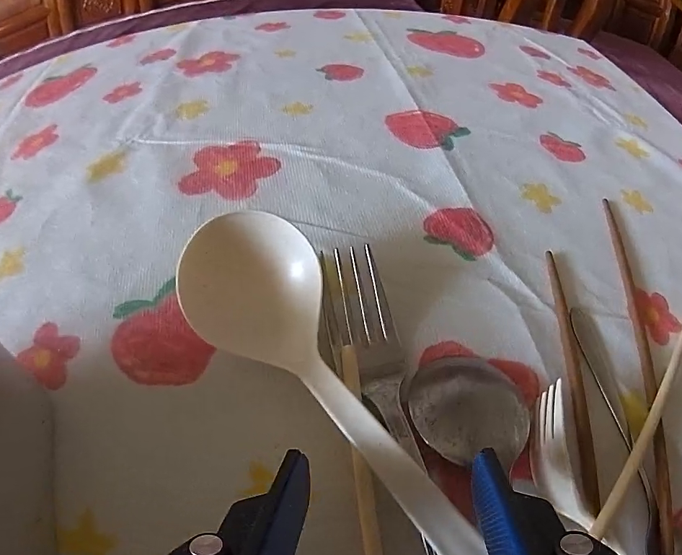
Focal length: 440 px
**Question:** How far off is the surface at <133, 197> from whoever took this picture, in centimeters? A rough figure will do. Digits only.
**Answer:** 23

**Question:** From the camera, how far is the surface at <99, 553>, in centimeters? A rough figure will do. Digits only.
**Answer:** 11

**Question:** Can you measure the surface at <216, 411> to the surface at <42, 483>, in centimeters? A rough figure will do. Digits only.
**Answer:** 8

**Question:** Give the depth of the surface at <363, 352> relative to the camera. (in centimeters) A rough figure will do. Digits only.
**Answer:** 17

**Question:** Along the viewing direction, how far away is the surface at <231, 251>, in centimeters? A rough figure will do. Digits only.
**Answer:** 17

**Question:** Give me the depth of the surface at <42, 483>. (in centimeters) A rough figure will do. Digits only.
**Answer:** 13

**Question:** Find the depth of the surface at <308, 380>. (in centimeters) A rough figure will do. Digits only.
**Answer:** 15

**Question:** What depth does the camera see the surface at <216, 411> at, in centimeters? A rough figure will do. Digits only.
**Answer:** 15

